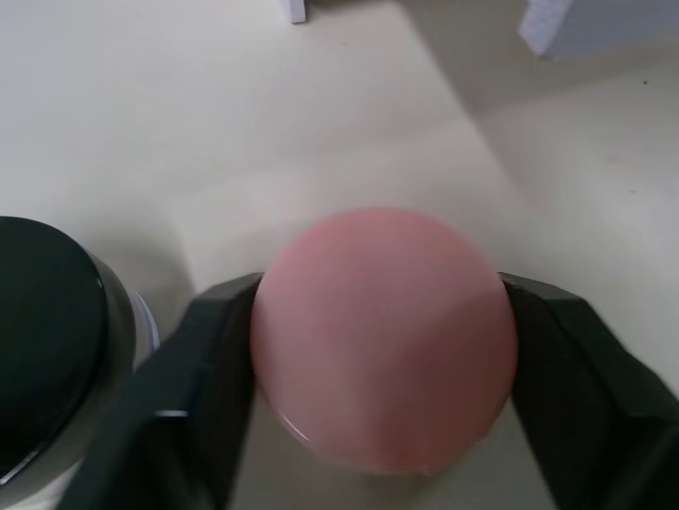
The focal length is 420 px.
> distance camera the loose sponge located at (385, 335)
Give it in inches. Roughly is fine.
It's 3 in away.
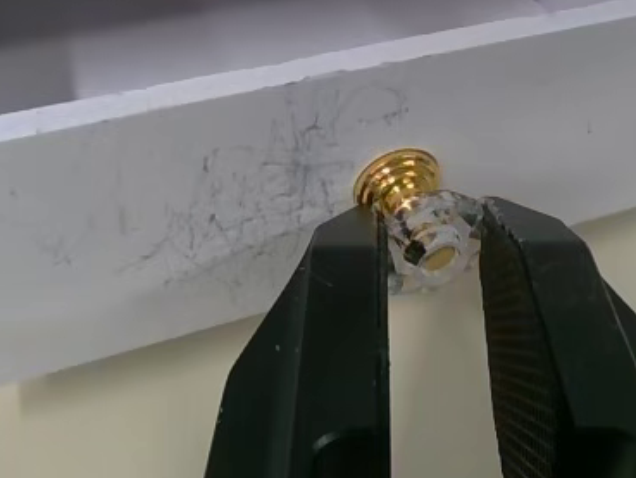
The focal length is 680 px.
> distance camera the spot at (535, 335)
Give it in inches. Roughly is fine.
It's 3 in away.
